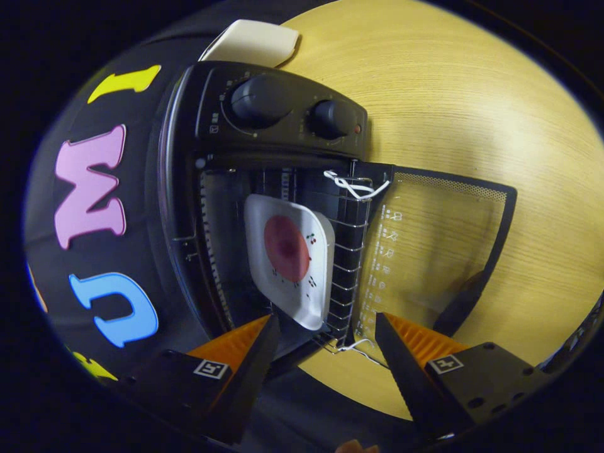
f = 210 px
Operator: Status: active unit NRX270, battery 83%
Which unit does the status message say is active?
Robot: The active unit is NRX270.
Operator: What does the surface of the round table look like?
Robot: It has a light yellowish wood-grain pattern.
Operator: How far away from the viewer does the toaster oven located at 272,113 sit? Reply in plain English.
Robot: Looks like 105 mm.
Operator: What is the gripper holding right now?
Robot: Nothing, it is empty.
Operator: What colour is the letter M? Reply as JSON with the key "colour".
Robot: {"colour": "pink"}
